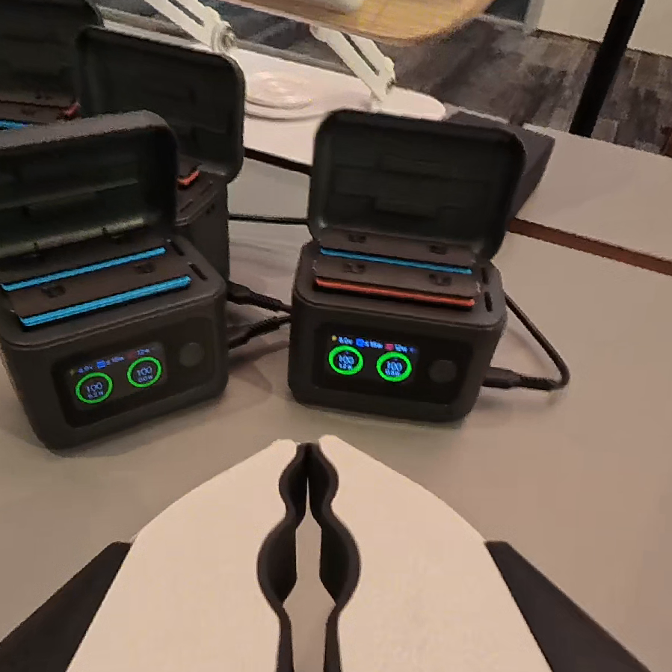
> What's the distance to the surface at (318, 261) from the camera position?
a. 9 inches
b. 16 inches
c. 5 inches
a
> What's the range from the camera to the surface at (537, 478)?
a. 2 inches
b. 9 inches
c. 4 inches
b
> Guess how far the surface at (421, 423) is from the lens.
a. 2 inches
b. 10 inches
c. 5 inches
b
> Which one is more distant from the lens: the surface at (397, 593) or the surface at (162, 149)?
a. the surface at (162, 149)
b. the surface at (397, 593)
a
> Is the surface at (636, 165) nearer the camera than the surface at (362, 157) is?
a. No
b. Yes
a
